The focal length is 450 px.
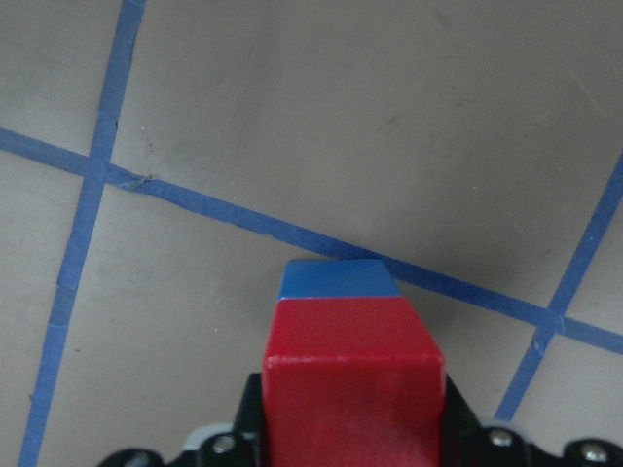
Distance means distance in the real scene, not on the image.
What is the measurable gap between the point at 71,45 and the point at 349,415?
19.5 cm

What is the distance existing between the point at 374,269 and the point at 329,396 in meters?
0.088

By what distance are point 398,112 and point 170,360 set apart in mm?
170

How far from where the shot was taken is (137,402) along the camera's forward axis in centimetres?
24.0

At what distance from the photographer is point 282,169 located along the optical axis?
0.213m

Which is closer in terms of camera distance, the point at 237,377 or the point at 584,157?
the point at 584,157

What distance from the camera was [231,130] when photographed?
0.686 feet

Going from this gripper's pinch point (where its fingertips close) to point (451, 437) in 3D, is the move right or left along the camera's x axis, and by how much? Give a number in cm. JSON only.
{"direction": "right", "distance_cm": 2.4}

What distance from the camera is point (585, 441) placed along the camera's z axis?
10.4 cm

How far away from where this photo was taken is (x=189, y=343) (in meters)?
0.233

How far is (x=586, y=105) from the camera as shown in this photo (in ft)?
0.682

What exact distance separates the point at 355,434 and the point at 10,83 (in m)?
0.210

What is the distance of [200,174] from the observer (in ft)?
0.700

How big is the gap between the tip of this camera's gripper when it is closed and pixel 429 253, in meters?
0.092

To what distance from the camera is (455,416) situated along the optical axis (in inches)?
4.72

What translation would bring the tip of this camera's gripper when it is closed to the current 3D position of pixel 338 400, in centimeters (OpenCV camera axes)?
(-0.5, -1.4, -3.7)

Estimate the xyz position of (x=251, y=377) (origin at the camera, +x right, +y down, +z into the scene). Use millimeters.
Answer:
(-21, 47, 143)

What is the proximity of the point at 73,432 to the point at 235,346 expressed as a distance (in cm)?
10.4

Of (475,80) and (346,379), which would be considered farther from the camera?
(475,80)

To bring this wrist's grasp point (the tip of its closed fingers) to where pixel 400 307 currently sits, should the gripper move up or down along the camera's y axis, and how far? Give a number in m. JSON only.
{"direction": "up", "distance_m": 0.033}

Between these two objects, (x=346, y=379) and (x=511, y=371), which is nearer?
(x=346, y=379)

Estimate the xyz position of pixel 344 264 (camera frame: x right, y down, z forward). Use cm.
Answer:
(1.3, 1.6, 21.3)

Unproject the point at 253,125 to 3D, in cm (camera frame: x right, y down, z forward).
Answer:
(-3.0, -4.9, 20.9)

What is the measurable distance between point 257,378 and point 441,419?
5.6cm

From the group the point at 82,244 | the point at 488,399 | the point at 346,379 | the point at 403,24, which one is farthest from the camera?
the point at 488,399

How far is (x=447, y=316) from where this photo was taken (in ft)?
0.756

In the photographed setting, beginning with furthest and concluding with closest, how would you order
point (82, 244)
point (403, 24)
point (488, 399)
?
point (488, 399) > point (82, 244) > point (403, 24)
